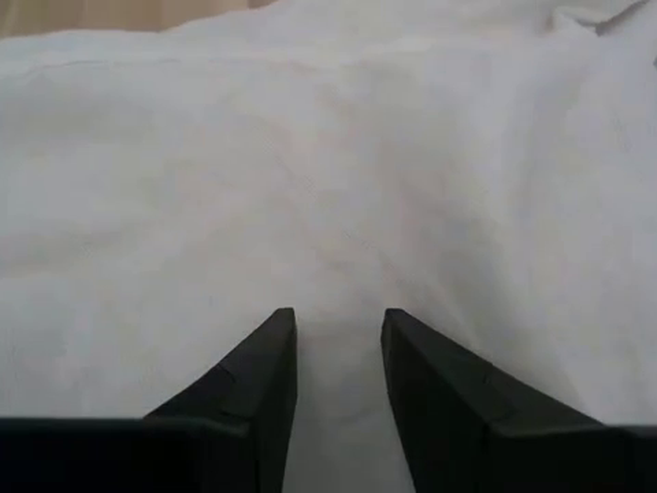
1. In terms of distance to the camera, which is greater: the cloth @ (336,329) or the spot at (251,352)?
cloth @ (336,329)
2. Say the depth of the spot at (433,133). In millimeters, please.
135
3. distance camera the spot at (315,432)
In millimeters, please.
112
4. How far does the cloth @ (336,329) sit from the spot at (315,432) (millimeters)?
27
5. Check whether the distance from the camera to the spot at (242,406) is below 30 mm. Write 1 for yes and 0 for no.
0
